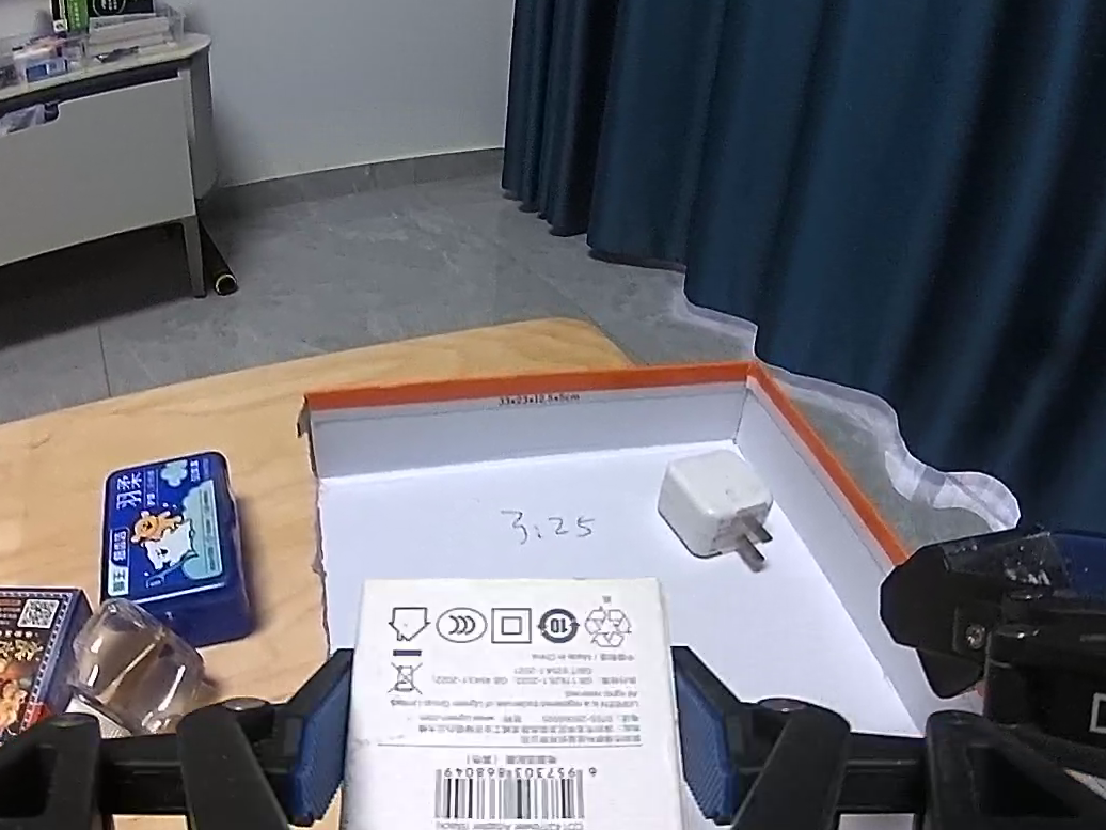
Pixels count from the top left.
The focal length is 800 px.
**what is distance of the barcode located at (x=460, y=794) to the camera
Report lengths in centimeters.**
Close to 12.6 centimeters.

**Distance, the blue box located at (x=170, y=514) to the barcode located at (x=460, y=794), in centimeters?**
The distance is about 24.5 centimeters.

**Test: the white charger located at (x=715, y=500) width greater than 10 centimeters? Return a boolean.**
false

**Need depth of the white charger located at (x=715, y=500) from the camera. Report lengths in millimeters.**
Estimated at 354 millimeters.

